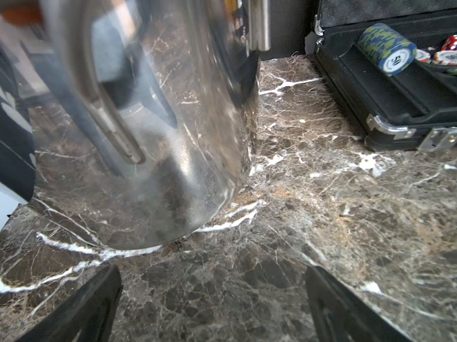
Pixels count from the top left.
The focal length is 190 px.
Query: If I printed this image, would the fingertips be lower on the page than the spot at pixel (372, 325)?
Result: no
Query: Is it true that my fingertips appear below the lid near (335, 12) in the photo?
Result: yes
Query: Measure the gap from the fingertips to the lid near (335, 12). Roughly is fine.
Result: approximately 374 millimeters
